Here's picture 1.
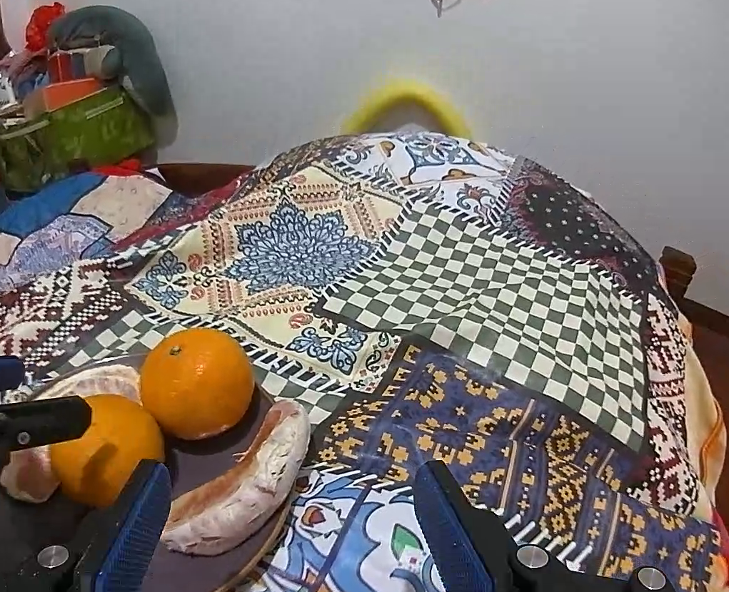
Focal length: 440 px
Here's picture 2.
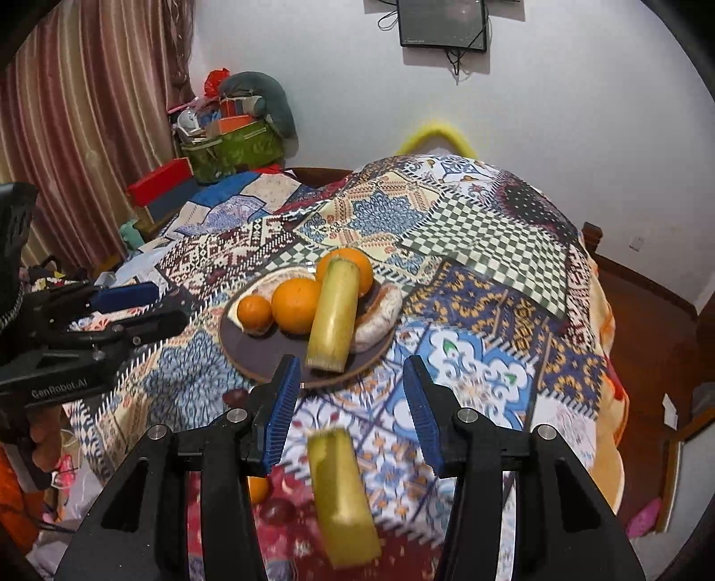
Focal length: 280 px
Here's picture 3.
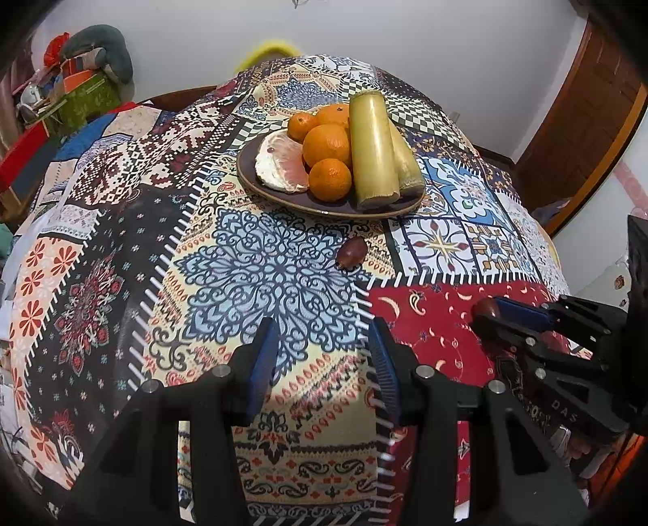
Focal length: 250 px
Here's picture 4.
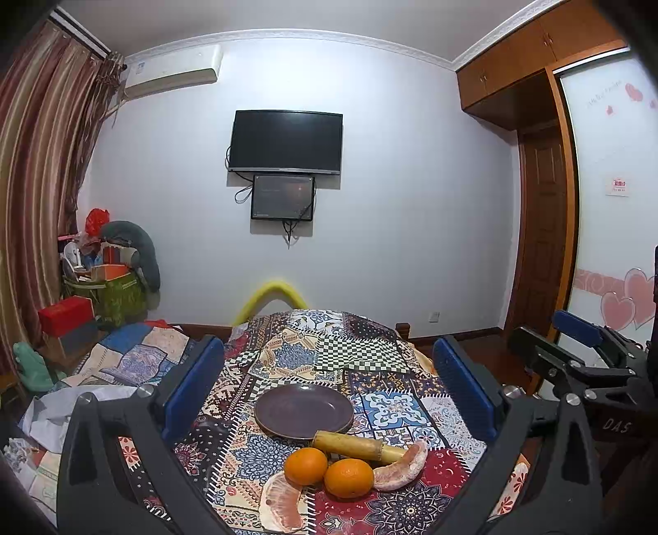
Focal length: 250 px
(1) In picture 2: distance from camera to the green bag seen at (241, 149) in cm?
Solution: approx. 132.8 cm
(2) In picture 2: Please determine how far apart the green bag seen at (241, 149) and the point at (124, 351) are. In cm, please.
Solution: approx. 157.1 cm
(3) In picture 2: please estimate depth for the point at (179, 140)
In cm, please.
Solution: approx. 141.3 cm
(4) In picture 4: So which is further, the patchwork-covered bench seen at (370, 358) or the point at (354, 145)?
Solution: the point at (354, 145)
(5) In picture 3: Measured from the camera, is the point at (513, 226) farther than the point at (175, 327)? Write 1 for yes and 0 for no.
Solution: 1
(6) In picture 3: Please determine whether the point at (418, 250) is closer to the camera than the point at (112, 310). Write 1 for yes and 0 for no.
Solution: 0
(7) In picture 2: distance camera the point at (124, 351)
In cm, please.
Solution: approx. 10.9 cm
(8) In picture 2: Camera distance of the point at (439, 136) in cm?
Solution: approx. 115.6 cm
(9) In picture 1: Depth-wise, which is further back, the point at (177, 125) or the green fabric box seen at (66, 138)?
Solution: the point at (177, 125)
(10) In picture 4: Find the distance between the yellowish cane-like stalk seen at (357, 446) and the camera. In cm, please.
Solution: approx. 30.0 cm
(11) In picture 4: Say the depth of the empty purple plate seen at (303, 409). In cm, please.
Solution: approx. 45.7 cm
